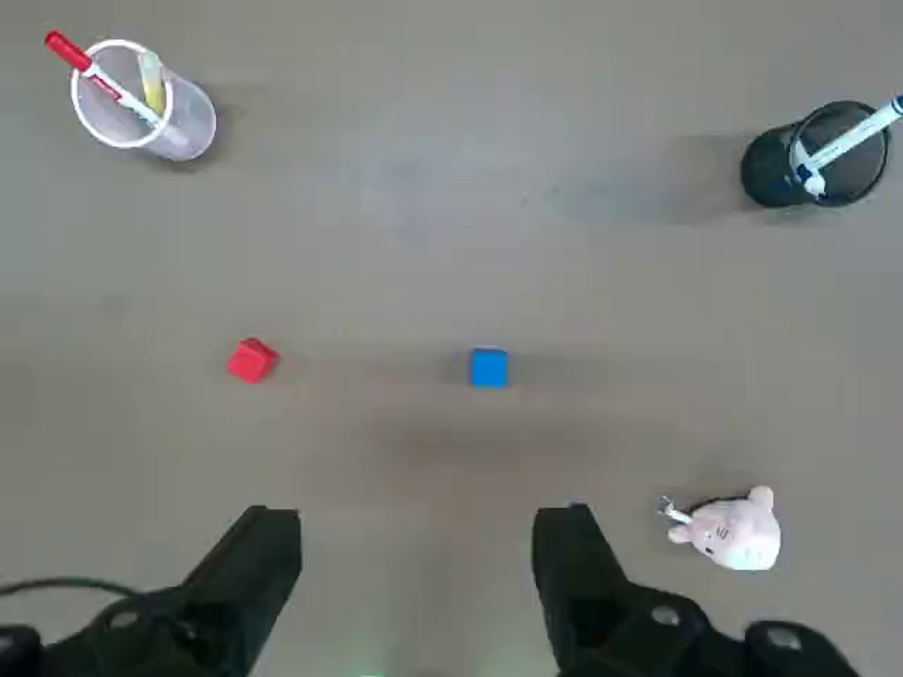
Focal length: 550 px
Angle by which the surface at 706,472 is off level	0°
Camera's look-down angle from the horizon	81°
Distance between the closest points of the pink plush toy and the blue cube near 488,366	233 mm
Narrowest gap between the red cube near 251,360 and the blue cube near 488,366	211 mm
